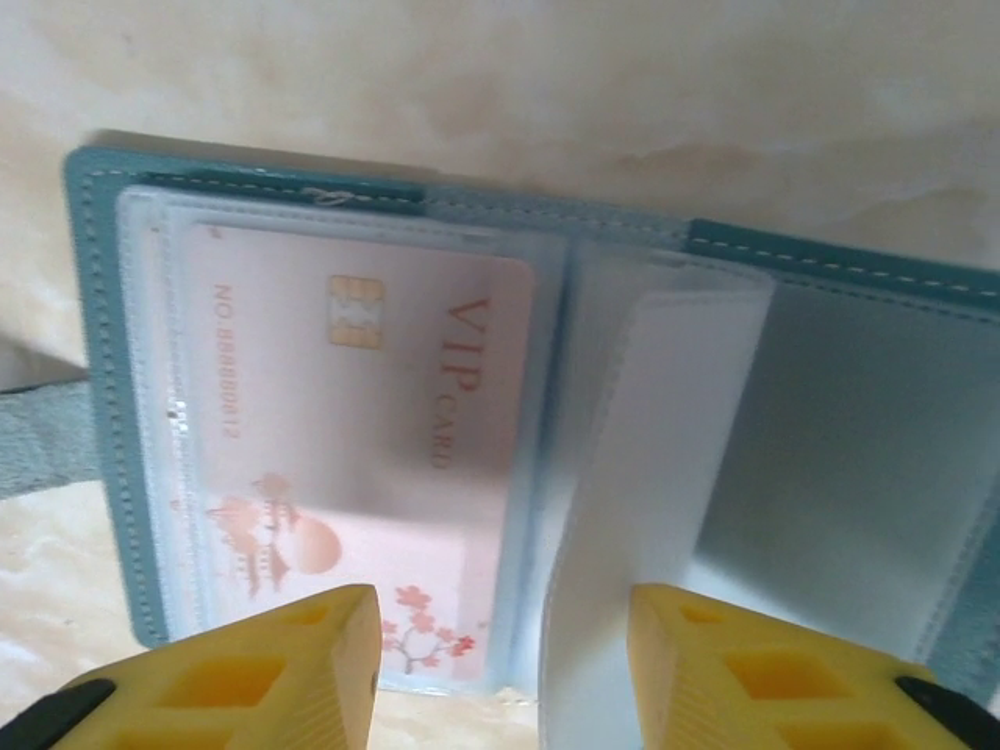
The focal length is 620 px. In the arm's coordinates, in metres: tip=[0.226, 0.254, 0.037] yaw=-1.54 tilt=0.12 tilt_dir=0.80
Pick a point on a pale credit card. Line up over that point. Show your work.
Pale credit card: at (355, 367)
Where the gripper would land: (512, 539)
Offset right in the image ≈ -0.026 m
Offset up in the image ≈ 0.033 m
Image right, in the arm's axes = (cos(yaw), sin(yaw)) = (cos(-1.54), sin(-1.54)) = (0.031, -1.000)
Image up, in the arm's axes = (-sin(yaw), cos(yaw)) = (1.000, 0.031)
Move = offset right * image right + offset up * image up = -0.026 * (0.031, -1.000) + 0.033 * (1.000, 0.031) = (0.032, 0.027) m
Goal = tip + move = (0.226, 0.254) + (0.032, 0.027) = (0.258, 0.281) m
Length of the move = sqrt(0.032^2 + 0.027^2) = 0.042 m
Lined up before the move (within 0.02 m)? 0.042 >= 0.02, so no
